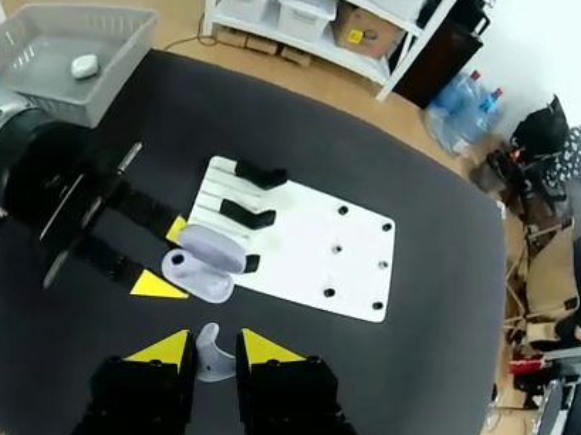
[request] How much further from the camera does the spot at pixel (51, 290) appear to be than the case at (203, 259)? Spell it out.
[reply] three inches
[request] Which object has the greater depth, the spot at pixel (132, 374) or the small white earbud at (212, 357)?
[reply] the small white earbud at (212, 357)
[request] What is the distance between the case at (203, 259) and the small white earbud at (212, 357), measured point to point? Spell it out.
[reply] four inches
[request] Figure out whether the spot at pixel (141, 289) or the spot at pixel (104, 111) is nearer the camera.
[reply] the spot at pixel (141, 289)
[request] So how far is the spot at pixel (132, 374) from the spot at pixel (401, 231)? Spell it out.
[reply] eighteen inches
